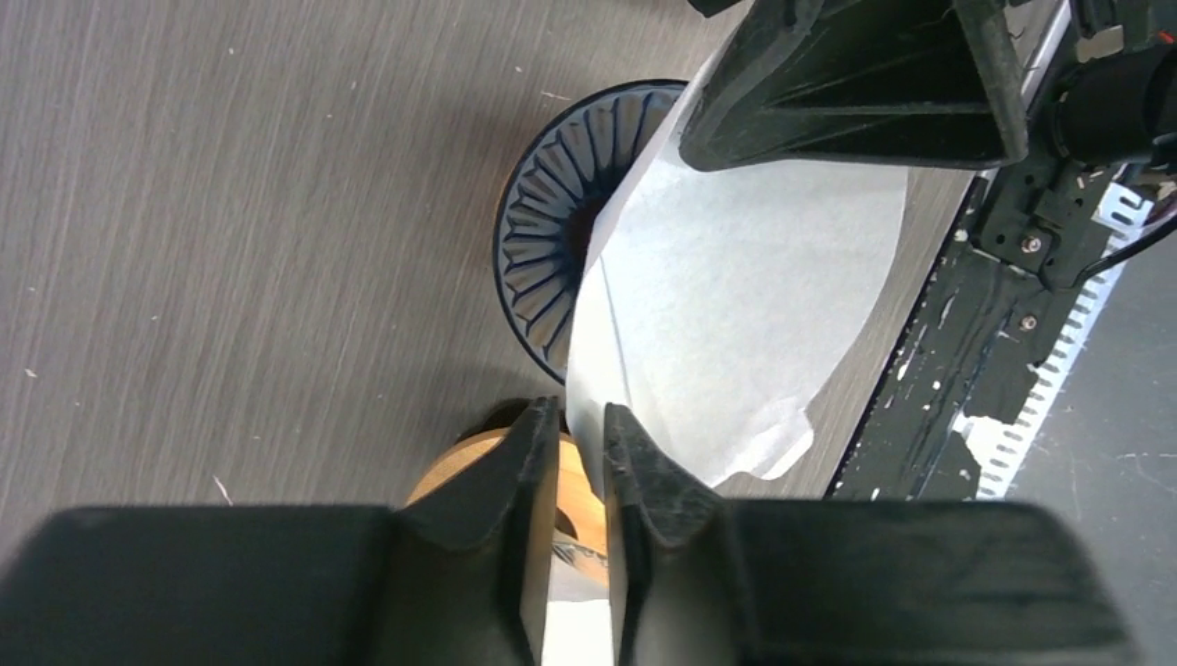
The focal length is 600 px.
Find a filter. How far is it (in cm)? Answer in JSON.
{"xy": [736, 292], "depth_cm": 15.4}
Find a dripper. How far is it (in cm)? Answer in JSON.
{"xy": [542, 250], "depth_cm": 17.3}
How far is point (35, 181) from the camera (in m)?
0.320
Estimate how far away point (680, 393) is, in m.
0.151
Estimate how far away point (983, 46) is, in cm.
9.6
